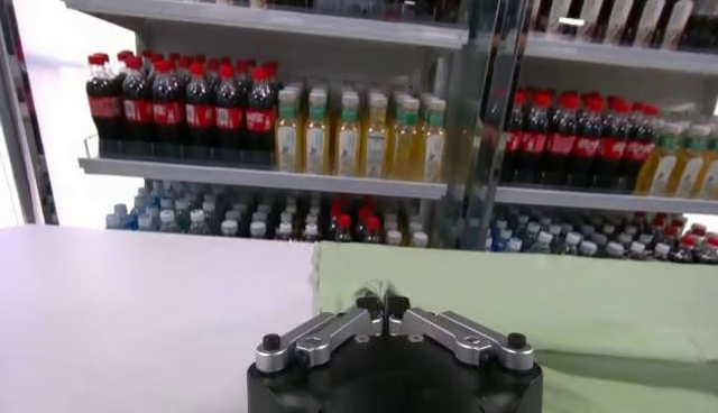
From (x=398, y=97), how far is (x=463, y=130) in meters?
0.193

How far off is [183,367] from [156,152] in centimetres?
79.9

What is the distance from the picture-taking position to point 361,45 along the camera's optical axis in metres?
1.114

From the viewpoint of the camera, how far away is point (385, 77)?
116.2cm

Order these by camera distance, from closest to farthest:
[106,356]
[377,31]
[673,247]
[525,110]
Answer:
[106,356], [377,31], [525,110], [673,247]

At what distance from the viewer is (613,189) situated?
3.229ft

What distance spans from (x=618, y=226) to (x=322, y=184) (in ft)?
3.183

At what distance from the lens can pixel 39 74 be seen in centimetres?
140.1

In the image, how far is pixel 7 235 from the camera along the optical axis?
0.359 metres

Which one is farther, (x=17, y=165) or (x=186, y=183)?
(x=17, y=165)

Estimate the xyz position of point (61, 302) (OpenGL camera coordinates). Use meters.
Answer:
(-0.225, -0.068, -0.276)

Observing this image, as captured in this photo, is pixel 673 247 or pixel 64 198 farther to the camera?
pixel 64 198

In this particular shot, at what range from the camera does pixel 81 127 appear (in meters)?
1.441

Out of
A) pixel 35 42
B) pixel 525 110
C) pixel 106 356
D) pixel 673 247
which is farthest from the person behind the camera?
pixel 35 42

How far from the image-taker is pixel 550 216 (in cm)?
119.3

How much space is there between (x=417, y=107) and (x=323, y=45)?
41.4cm

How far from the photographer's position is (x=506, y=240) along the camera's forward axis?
40.98 inches

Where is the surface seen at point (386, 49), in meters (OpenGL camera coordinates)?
(0.084, 0.495, -1.127)

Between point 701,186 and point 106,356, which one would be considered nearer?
point 106,356

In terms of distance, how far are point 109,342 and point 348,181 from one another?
0.696m

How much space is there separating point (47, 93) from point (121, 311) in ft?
5.382

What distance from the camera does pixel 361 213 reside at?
1.012 meters

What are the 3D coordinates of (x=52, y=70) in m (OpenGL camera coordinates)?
(-1.159, 0.536, -1.386)
